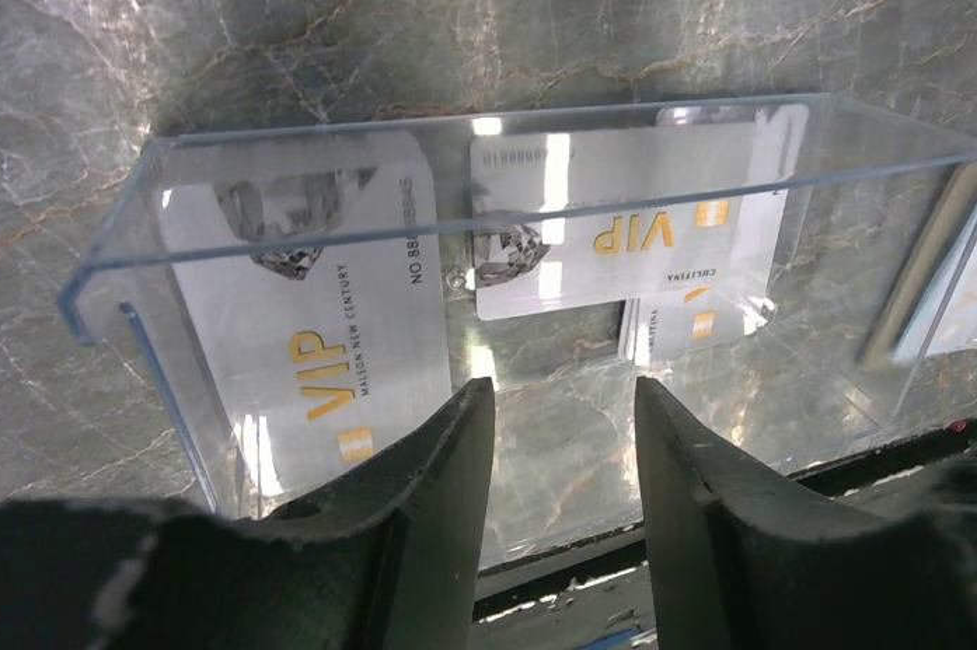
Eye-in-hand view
9 inches forward along the gripper axis — would that still leave it short of the case @ (949, 216)? (Y/N)
=> N
sideways offset the case @ (949, 216) vs gripper
=> right by 6.1 inches
